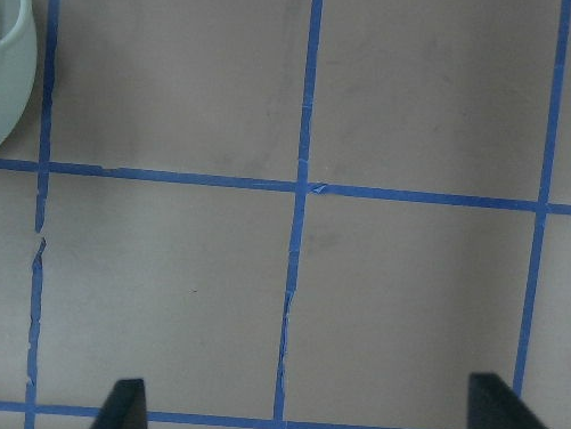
Q: What's the 3D distance the spot at (277, 51) to the spot at (186, 162)? Give it in centimeters.
A: 13.5
Q: Can you tell how far the spot at (277, 51) is from the camera? Give it in centimeters.
A: 49.2
Q: Kindly provide the distance between the spot at (55, 175) and the spot at (497, 357). Give it in centimeters.
A: 46.7
Q: Please tell me the depth of the spot at (55, 175) as seen from the camera. Give it in centimeters.
A: 49.1
Q: Is the spot at (320, 269) in excess of 100 centimeters from the lens? True or false?
A: false
Q: Estimate the camera's range to the spot at (186, 162). Give it in centimeters.
A: 49.9
Q: What's the distance from my viewpoint to the spot at (309, 69)? Give it in centimeters.
A: 49.6
Q: Where along the depth axis is the spot at (96, 394), counting from the camera? Give it in centimeters.
A: 52.1
